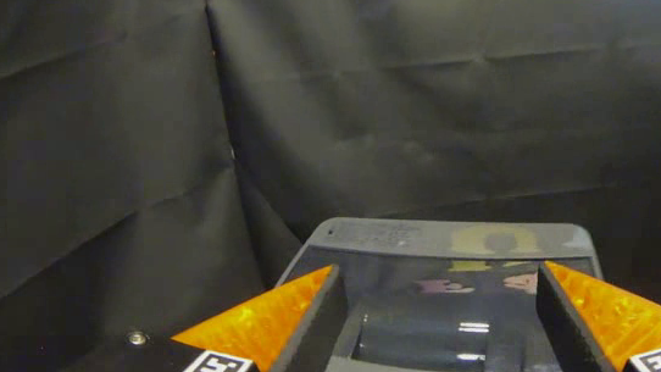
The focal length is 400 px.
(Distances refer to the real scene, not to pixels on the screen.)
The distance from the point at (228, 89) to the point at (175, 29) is 16.4cm.
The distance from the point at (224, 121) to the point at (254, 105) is 8.5cm.
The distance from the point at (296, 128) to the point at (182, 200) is 27.5cm.
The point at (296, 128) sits 74.1cm from the camera.
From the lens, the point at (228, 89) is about 71.7cm away.
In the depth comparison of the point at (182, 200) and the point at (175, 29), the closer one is the point at (175, 29).
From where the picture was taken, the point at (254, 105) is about 71.6cm away.
